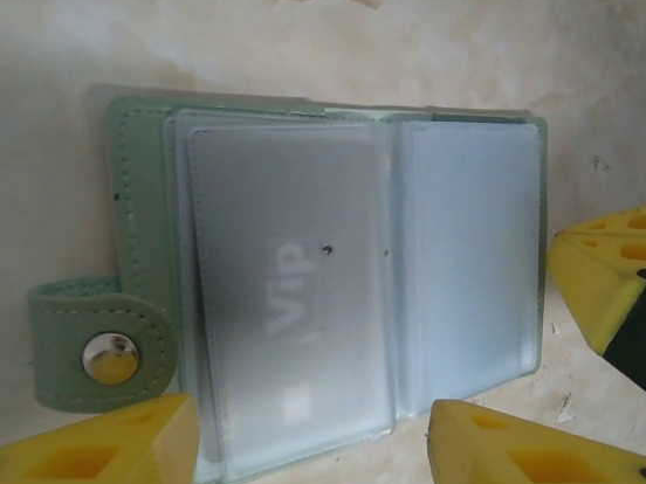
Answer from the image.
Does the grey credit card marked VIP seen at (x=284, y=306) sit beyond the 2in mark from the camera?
yes

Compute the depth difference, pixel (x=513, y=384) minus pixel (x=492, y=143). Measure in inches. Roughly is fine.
~1in

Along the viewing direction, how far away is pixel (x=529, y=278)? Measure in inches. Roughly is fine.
~7in

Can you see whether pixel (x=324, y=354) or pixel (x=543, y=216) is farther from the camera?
pixel (x=543, y=216)

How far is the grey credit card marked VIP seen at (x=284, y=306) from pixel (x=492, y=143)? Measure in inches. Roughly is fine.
~4in

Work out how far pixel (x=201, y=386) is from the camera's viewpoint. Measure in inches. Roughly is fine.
~5in

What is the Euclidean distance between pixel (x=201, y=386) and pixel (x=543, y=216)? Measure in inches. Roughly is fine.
~6in

